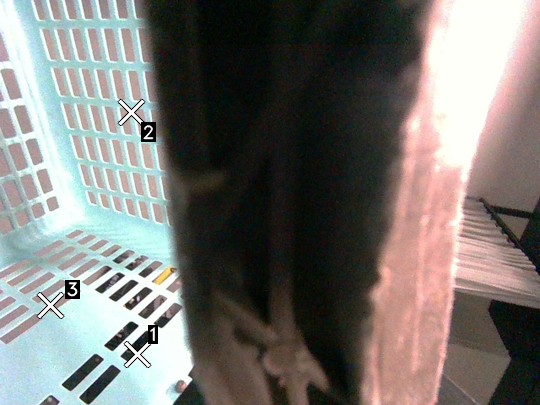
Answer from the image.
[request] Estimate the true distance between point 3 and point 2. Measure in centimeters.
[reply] Estimated: 15.8 cm.
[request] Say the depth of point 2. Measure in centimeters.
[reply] I'd say 26.5 cm.
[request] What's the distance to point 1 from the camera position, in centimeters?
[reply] The depth is 21.8 cm.
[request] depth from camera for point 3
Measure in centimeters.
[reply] Looks like 24.7 cm.
